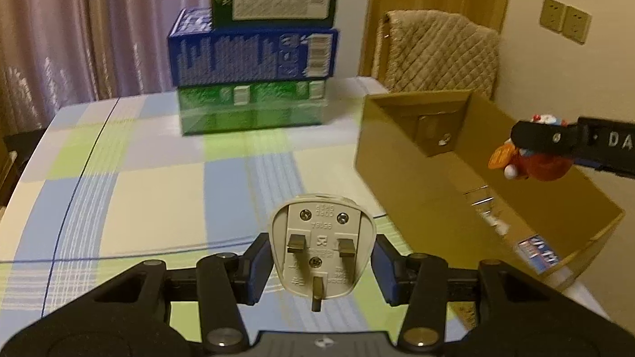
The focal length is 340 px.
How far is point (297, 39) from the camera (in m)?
0.52
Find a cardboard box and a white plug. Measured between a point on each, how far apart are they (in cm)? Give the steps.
Cardboard box: at (205, 55), depth: about 48.9 cm
White plug: at (322, 238), depth: about 13.5 cm
Gap across the image: about 27.1 cm
Depth gap = 48.9 - 13.5 = 35.4 cm
Total distance = sqrt(gap across the image^2 + depth gap^2) = sqrt(27.1^2 + 35.4^2) = 44.6 cm
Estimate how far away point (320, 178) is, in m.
0.51
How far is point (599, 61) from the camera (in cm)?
63.3
